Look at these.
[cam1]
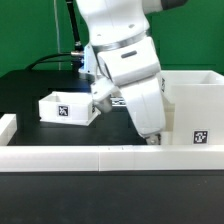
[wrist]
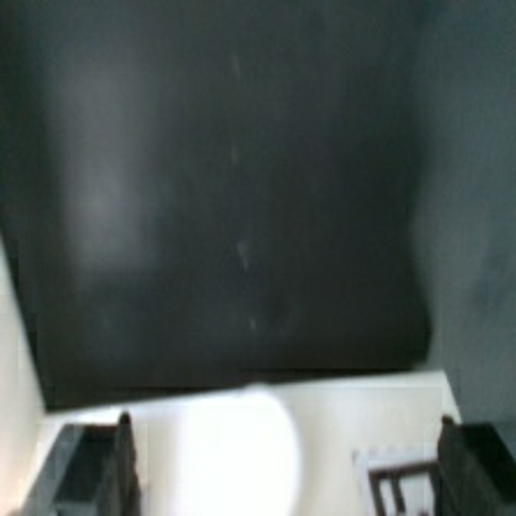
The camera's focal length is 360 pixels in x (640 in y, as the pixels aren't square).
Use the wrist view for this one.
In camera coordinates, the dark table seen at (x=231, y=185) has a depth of 0.08 metres.
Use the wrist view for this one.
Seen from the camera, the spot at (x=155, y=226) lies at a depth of 0.08 metres.
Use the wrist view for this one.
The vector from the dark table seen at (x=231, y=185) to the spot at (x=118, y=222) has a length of 0.03 metres.
